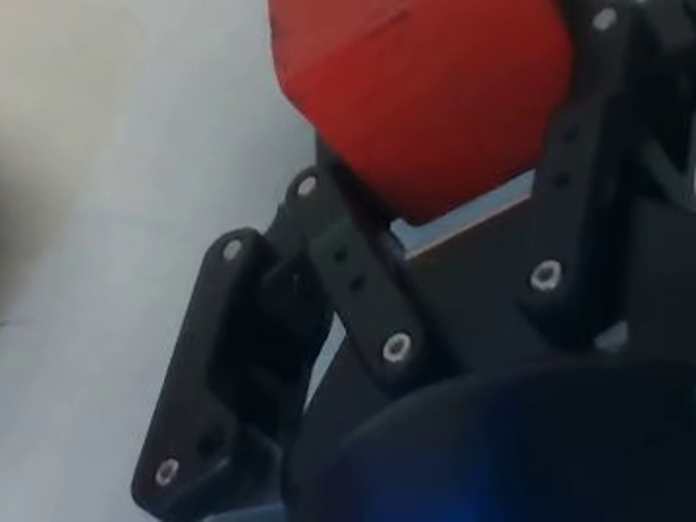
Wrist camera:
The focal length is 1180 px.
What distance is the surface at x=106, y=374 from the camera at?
About 0.355 metres
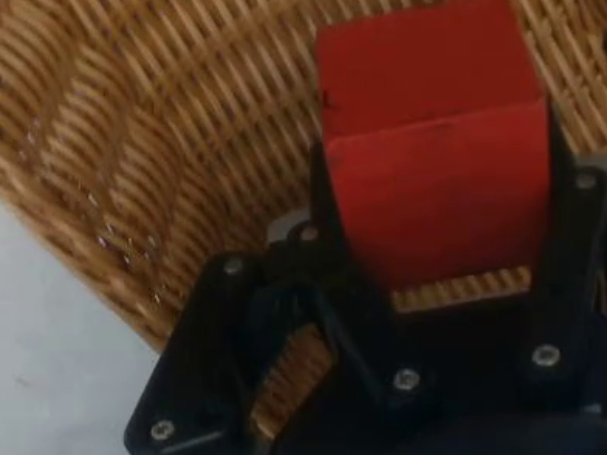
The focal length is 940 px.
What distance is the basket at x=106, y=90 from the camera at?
About 0.289 metres
